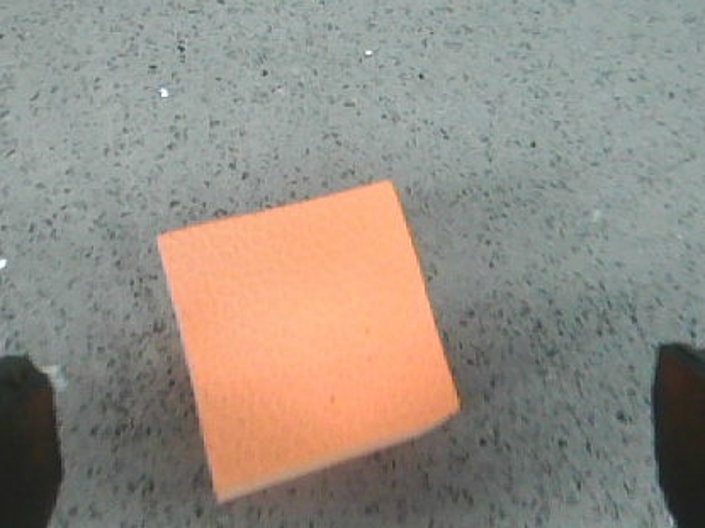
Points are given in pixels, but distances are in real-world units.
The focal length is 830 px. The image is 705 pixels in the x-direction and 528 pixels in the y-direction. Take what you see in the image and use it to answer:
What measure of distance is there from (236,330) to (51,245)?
0.093m

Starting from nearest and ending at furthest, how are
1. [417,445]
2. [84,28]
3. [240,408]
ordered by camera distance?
[240,408] → [417,445] → [84,28]

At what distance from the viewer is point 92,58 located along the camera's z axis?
276 millimetres

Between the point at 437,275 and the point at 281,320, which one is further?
the point at 437,275

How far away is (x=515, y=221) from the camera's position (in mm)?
277

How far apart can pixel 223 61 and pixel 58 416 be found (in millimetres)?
126

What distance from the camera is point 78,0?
28.2 cm

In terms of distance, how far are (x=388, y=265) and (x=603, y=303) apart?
10.3 cm

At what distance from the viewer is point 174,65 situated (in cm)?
27.9

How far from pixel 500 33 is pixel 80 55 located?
0.147m

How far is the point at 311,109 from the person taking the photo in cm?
28.0

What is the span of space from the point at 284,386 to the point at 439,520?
8.3cm

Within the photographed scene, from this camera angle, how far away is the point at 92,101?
0.271 metres

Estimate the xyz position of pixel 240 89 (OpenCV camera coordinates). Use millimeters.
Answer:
(-38, -59, 279)

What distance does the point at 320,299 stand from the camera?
19.7cm

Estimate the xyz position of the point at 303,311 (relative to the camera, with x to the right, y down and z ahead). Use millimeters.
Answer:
(-12, 11, 195)

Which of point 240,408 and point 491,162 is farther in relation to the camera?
point 491,162

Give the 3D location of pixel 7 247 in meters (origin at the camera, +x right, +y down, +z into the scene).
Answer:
(-0.104, -0.005, 0.253)

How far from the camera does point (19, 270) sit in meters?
0.251

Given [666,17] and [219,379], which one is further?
[666,17]

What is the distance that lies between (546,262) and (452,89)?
69 millimetres

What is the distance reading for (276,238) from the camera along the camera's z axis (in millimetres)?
200

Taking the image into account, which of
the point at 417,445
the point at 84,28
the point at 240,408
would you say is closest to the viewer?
the point at 240,408
